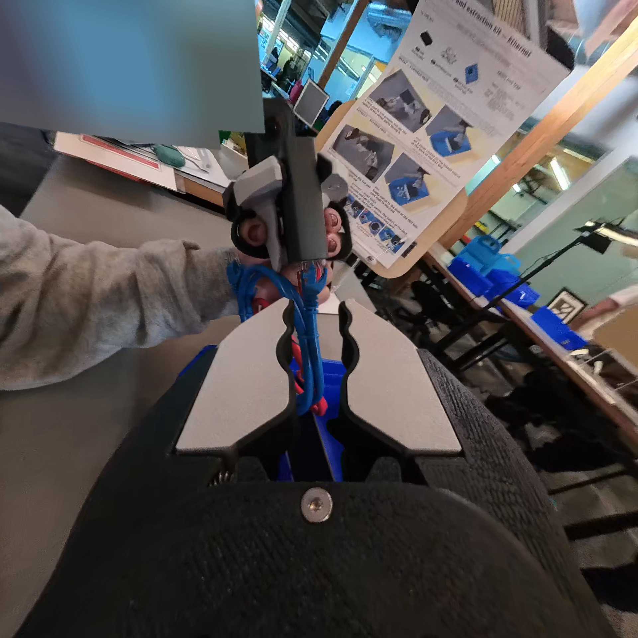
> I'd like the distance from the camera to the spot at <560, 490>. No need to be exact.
About 191 cm
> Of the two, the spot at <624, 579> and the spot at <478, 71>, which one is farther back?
The spot at <624, 579>
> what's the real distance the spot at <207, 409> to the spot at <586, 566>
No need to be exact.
About 296 cm
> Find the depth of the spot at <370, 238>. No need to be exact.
About 58 cm
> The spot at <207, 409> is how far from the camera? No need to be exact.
About 7 cm
